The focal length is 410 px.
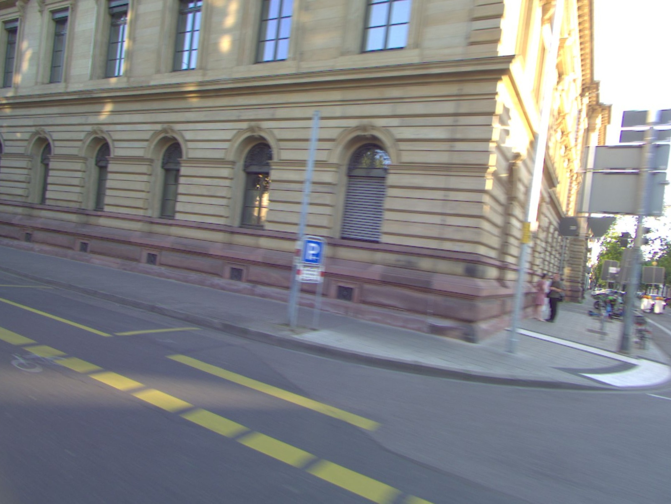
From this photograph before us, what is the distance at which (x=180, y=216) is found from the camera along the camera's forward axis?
12994mm

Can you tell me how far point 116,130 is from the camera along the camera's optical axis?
14.6 meters

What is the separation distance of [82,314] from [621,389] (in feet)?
31.5

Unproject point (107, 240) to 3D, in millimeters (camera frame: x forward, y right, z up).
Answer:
(14345, -7729, 363)

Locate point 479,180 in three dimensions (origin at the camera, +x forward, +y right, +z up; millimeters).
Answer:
(8902, 3130, 1490)

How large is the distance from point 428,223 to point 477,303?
2.02 metres

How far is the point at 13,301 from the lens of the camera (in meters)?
7.83

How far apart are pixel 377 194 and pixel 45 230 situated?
13.2 meters

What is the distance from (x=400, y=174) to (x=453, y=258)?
2301mm

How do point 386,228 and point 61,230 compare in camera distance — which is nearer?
point 386,228

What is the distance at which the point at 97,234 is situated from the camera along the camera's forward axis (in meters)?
14.4

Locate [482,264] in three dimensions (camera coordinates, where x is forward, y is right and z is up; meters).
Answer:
(9.05, 3.27, -0.28)

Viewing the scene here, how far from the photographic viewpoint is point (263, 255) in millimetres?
11286

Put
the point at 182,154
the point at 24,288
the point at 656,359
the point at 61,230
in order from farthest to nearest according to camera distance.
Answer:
the point at 61,230 > the point at 182,154 > the point at 656,359 > the point at 24,288

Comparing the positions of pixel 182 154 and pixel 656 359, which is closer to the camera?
pixel 656 359

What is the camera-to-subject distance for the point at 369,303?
9.75 m

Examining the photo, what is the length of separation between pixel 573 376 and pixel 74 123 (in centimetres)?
1746

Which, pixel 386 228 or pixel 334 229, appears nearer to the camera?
pixel 386 228

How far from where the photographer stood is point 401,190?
9756mm

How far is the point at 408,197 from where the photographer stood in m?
9.66

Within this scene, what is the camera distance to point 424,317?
914 cm

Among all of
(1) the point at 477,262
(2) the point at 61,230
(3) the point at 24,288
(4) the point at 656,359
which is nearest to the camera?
(1) the point at 477,262

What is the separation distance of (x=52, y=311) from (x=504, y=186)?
386 inches
